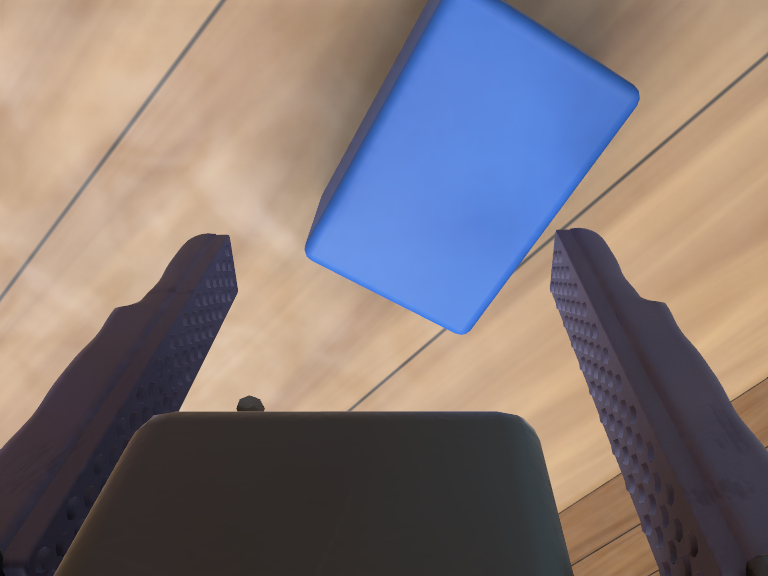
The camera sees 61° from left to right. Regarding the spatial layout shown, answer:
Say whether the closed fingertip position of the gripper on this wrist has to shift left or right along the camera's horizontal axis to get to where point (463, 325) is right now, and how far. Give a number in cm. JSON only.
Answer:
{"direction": "right", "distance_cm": 2.3}

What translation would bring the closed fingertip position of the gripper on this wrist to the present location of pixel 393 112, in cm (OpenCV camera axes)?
(0.1, -4.1, 0.9)

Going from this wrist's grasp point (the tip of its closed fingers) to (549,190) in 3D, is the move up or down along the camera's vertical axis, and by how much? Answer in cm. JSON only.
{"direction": "up", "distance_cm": 2.1}

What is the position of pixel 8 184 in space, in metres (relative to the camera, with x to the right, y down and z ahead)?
(-0.140, -0.038, 0.245)

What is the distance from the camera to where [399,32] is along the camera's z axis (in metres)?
0.215

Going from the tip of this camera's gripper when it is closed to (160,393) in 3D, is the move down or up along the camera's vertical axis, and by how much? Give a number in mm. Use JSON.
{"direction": "down", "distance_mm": 26}

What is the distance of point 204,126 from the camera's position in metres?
0.232

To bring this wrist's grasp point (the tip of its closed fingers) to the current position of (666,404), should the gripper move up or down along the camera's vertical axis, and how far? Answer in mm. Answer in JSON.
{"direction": "down", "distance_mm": 25}

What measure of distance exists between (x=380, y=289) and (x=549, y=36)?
0.086m

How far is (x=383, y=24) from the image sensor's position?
0.214m

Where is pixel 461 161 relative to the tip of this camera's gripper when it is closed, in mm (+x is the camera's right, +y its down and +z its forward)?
(20, -28, 15)

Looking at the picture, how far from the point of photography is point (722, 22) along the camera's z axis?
210 millimetres

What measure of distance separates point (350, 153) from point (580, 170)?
6.9 centimetres

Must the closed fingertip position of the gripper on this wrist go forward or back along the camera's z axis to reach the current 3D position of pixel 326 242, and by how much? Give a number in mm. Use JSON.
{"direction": "forward", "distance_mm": 28}

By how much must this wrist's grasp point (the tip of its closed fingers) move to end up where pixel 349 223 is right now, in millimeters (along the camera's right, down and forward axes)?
(-12, -12, 25)

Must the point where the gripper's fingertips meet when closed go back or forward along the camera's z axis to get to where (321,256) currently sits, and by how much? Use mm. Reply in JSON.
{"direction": "forward", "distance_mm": 30}

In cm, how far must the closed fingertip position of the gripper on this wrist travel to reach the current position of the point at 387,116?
4.1

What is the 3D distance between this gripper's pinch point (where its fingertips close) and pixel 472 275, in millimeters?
40

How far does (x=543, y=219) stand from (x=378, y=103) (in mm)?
59

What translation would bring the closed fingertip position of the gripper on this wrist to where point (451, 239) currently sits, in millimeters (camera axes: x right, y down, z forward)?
(18, -7, 26)
